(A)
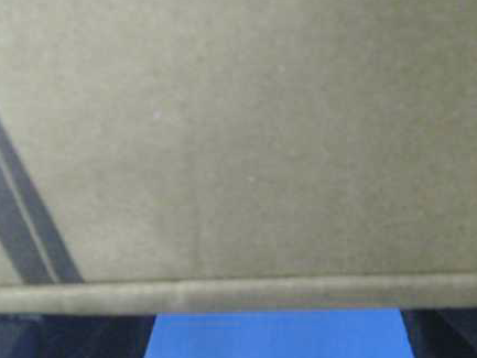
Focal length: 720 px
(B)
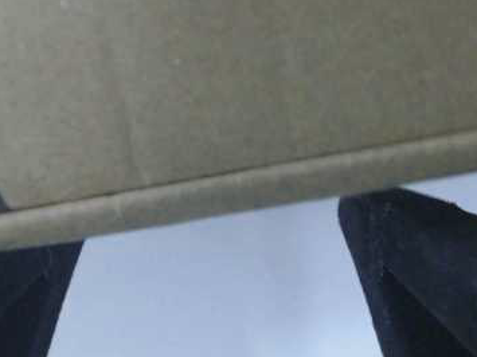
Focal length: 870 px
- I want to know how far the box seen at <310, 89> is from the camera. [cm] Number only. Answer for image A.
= 8.5
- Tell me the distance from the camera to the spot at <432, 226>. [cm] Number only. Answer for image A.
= 9.4
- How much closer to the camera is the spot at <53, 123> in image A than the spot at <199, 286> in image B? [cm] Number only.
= 17.3
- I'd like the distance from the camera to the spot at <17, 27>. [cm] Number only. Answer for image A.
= 8.3
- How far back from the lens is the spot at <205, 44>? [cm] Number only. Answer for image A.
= 8.3
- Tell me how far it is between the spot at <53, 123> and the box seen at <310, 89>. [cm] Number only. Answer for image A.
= 3.2
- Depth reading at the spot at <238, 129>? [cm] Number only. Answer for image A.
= 8.8
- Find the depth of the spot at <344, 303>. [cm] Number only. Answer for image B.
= 26.5
